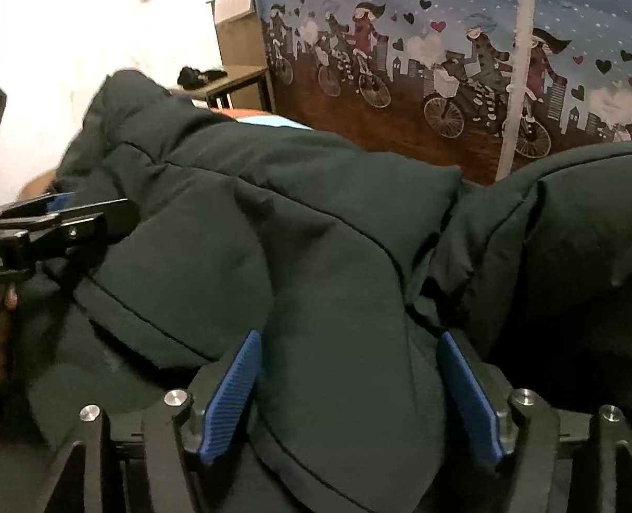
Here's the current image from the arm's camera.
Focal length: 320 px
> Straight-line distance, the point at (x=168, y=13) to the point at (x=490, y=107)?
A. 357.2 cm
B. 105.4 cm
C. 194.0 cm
C
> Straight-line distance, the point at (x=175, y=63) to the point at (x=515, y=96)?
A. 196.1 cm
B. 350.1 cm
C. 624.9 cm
A
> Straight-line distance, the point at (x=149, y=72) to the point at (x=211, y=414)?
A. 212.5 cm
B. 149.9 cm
A
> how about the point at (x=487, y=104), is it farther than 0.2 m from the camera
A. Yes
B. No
A
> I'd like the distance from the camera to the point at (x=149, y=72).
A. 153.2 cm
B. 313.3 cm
A
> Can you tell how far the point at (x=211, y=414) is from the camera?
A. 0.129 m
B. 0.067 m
B
